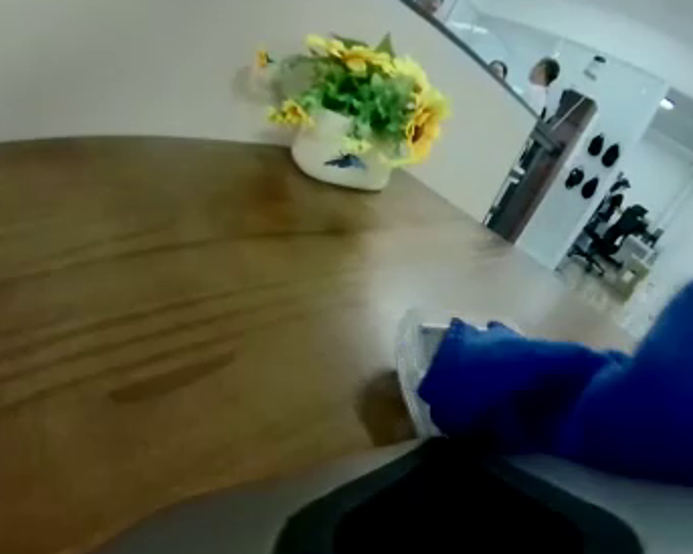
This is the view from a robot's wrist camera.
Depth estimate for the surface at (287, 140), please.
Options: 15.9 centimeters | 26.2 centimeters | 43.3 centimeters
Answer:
43.3 centimeters
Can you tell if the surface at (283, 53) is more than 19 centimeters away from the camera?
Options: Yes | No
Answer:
Yes
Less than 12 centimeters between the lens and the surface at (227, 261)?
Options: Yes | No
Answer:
No
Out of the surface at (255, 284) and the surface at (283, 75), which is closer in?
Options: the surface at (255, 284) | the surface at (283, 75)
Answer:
the surface at (255, 284)
